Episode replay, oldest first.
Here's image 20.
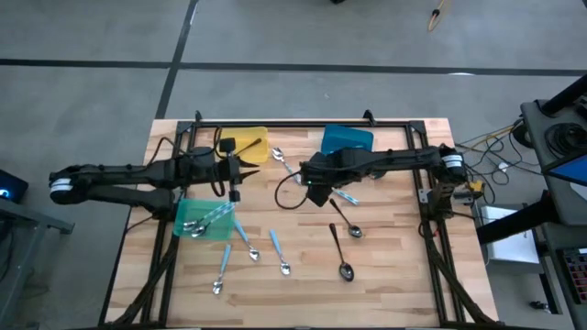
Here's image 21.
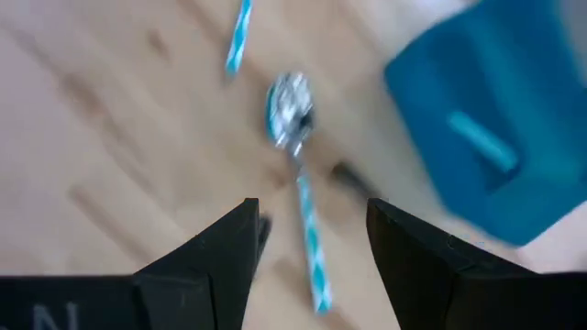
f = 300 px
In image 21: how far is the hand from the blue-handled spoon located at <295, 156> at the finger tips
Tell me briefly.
The separation between the fingertips and the blue-handled spoon located at <295, 156> measures 15 centimeters.
